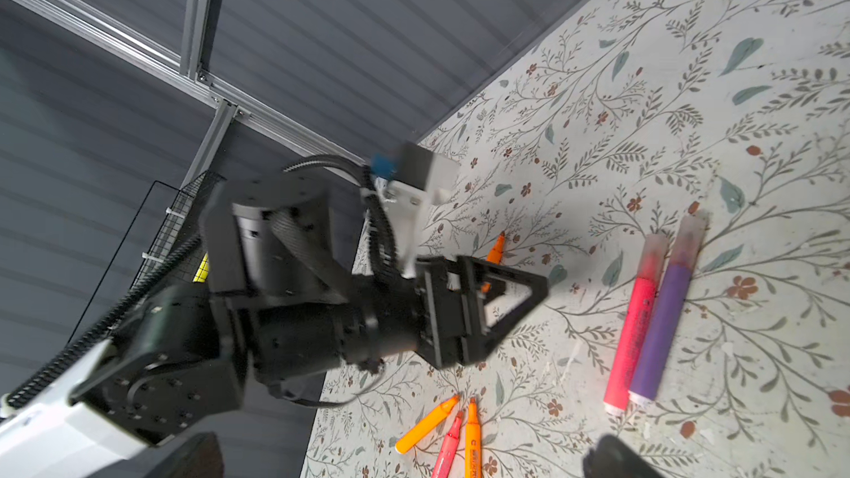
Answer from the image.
> Which side of the pinkish pen cap at column 652, row 258 is the midpoint between the pink pen at column 441, row 469 and the pinkish pen cap at column 652, row 258, left or right?
Left.
> Discarding the one that sits lower in the picture, which of the pink pen at column 441, row 469 or the pinkish pen cap at column 652, row 258 is kept?
The pinkish pen cap.
> If the robot grabbed the pink pen at column 441, row 469 when it meant to grab the pinkish pen cap at column 652, row 258, did it err to the right or left?
Left.
> If you faced the camera, which of your ears, left or right, would be nearer to the purple pen at column 693, row 225?
Left.
